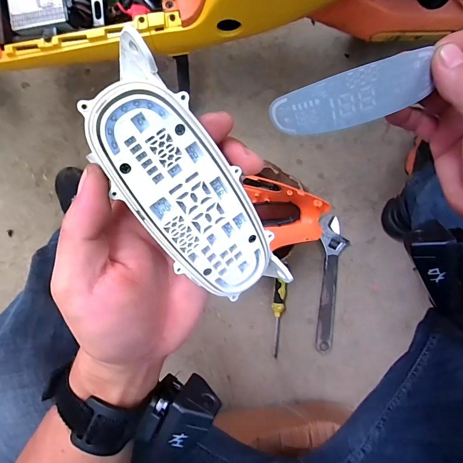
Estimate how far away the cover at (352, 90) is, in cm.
22.9
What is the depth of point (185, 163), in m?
0.162
